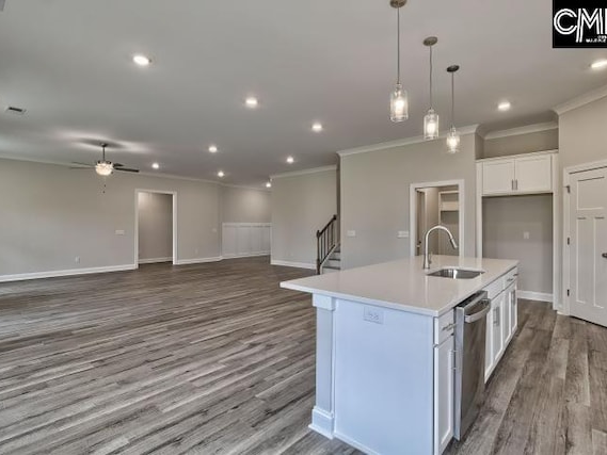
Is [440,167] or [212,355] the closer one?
[212,355]

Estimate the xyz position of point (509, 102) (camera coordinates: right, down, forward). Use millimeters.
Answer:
(2747, -1665, 4303)

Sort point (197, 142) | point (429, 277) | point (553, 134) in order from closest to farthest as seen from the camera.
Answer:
point (429, 277) < point (553, 134) < point (197, 142)

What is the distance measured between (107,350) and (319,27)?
146 inches

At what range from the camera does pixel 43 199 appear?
775 centimetres

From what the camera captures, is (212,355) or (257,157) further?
(257,157)

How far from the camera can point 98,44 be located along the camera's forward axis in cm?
285

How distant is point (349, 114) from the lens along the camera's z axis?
467 centimetres

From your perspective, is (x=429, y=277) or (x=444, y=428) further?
(x=429, y=277)

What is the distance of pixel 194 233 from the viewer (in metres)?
10.8

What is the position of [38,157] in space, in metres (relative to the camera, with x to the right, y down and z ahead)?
(-6.19, -1.65, 7.49)

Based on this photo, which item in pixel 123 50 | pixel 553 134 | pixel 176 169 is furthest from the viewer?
pixel 176 169

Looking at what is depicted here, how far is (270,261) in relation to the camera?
432 inches

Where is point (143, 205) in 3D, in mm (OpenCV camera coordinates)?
(-5489, -767, 10996)

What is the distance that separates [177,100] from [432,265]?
3.67 metres

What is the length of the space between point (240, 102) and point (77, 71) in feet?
5.81

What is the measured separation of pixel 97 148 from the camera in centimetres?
670

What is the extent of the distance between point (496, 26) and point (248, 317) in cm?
418

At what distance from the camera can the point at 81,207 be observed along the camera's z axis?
8.34 m

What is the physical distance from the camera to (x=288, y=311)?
188 inches

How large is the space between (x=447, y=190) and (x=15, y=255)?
32.7 ft

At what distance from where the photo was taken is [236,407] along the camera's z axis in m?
2.28

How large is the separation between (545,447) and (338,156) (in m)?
6.28
